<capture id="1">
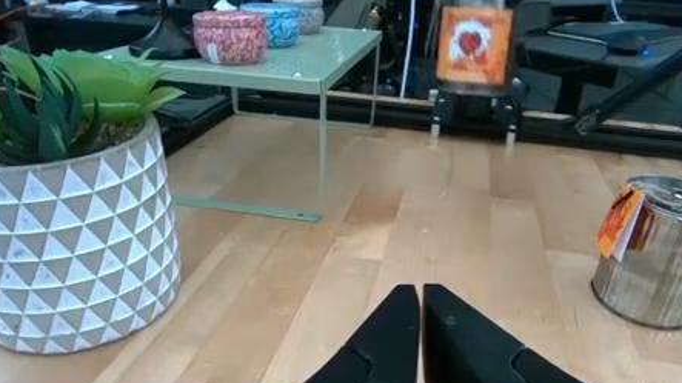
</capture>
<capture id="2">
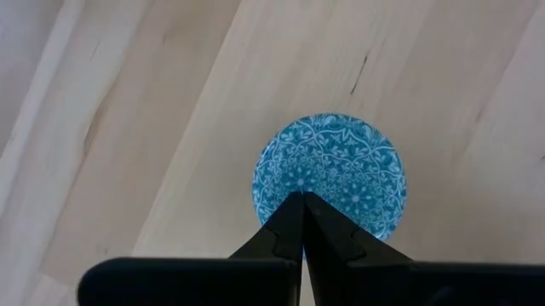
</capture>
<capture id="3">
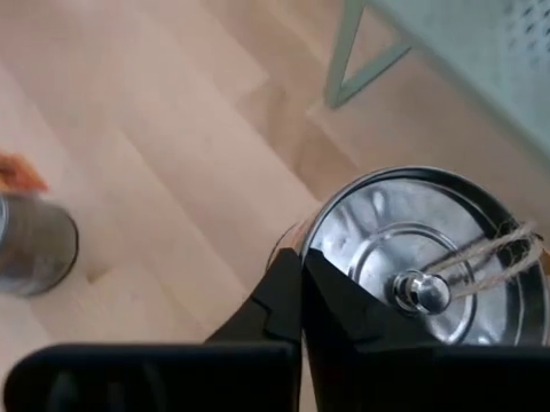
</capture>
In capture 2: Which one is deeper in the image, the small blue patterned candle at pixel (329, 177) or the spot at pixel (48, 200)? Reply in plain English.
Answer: It's the spot at pixel (48, 200).
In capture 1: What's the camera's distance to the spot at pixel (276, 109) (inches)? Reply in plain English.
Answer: I'd say 31.6 inches.
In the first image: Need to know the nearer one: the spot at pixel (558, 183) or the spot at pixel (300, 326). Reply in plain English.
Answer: The spot at pixel (300, 326) sits closer.
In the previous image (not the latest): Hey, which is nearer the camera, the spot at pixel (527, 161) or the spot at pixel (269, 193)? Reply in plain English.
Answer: The spot at pixel (269, 193) is closer.
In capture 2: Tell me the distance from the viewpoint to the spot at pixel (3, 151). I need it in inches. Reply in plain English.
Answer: It's roughly 5.9 inches from the lens.
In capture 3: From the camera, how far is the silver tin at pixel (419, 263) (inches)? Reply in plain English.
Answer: It's 4.8 inches away.
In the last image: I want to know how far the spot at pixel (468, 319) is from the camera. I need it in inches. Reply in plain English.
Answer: It's roughly 4.7 inches from the lens.
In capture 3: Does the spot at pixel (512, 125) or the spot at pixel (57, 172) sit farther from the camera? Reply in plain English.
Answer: My answer is the spot at pixel (57, 172).
